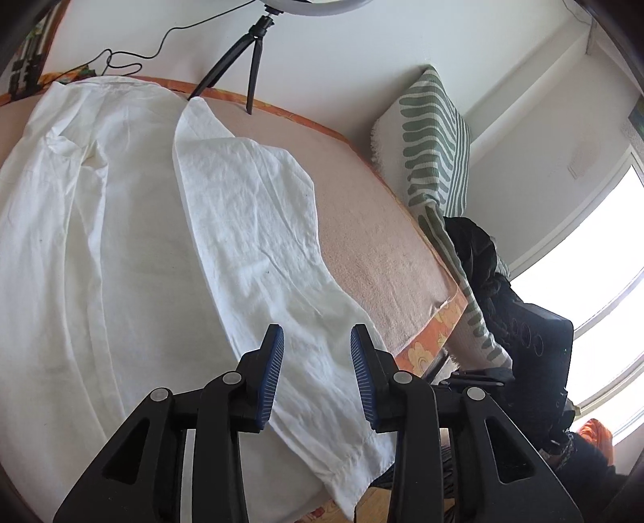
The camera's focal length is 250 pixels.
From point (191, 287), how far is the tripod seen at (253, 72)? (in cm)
42.1 centimetres.
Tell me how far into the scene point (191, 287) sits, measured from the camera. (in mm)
156 millimetres.
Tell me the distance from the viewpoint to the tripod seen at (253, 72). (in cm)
34.5 centimetres.
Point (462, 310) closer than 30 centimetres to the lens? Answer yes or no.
No.
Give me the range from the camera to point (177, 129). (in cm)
21.6 centimetres.
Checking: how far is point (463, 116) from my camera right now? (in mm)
903 millimetres.
